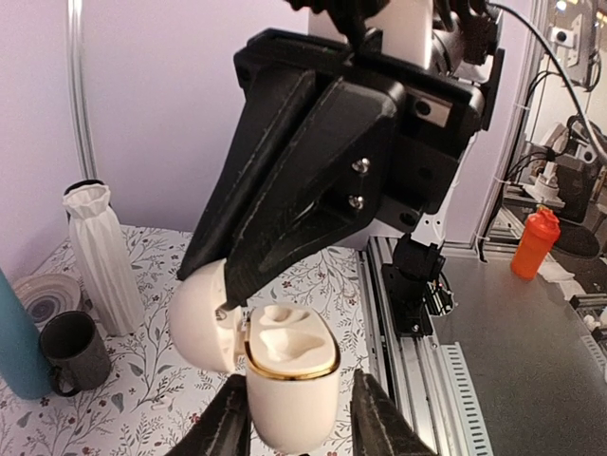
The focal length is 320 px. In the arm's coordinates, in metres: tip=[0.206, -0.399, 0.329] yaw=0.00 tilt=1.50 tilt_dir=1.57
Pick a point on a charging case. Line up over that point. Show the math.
Charging case: pixel (287, 344)
Where the gripper would land: (301, 387)
Offset right in the image ≈ -0.005 m
Offset up in the image ≈ -0.006 m (measured in the arm's xy plane; from this camera angle, the point appears above the landing spot)
Image right, in the arm's axes = (cos(yaw), sin(yaw)) = (cos(0.00), sin(0.00)) = (1.000, 0.000)
Image up, in the arm's axes = (-sin(yaw), cos(yaw)) = (0.000, 1.000)
Move = offset right × image right + offset up × image up = -0.005 × (1.000, 0.000) + (-0.006) × (0.000, 1.000) = (-0.005, -0.006) m
Target = tip + move = (0.206, -0.399) + (-0.005, -0.006) = (0.201, -0.405) m
Distance to move = √((-0.005)² + (-0.006)²) = 0.008 m
Lined up to begin with (within 0.02 m)? 0.008 < 0.02, so yes
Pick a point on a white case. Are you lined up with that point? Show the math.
White case: pixel (96, 233)
Where the gripper would land: (301, 387)
Offset right in the image ≈ -0.260 m
Offset up in the image ≈ 0.257 m
Image right, in the arm's axes = (cos(yaw), sin(yaw)) = (cos(0.00), sin(0.00)) = (1.000, 0.000)
Image up, in the arm's axes = (-sin(yaw), cos(yaw)) = (0.000, 1.000)
Move = offset right × image right + offset up × image up = -0.260 × (1.000, 0.000) + 0.257 × (0.000, 1.000) = (-0.260, 0.257) m
Target = tip + move = (0.206, -0.399) + (-0.260, 0.257) = (-0.054, -0.142) m
Distance to move = √((-0.260)² + 0.257²) = 0.366 m
Lined up (within 0.02 m)? 0.366 ≥ 0.02, so no
